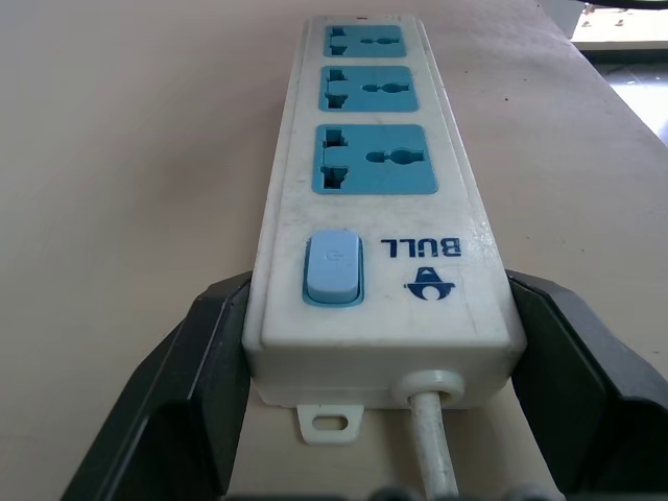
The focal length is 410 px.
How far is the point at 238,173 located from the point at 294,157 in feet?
0.162

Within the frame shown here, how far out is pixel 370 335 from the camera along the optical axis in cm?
7.8

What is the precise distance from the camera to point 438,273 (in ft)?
0.285

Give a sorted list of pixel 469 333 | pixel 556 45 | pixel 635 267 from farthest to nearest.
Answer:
1. pixel 556 45
2. pixel 635 267
3. pixel 469 333

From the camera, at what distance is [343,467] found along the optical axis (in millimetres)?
92

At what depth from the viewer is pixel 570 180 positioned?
6.21 inches

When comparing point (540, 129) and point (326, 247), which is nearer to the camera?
point (326, 247)

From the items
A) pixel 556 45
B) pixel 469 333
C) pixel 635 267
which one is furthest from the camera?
pixel 556 45

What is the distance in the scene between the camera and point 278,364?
0.269 ft

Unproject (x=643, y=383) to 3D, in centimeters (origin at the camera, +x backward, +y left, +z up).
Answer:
(-6.0, -4.6, -1.9)

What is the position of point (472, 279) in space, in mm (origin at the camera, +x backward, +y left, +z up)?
(-86, -29, -6)

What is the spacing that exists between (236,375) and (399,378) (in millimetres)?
32

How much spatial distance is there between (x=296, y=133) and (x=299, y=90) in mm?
28

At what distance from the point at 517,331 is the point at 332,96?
10.0cm

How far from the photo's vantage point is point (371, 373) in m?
0.083

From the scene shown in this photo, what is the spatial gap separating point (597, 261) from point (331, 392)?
99mm

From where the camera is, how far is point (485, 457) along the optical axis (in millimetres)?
92

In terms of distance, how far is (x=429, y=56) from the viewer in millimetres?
157

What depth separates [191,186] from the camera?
0.512 feet

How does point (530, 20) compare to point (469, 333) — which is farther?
point (530, 20)

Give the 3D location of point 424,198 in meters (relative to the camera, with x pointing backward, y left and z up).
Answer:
(-0.101, -0.022, 0.013)

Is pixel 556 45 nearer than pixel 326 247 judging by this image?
No

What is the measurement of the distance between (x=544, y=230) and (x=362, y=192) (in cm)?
7.4
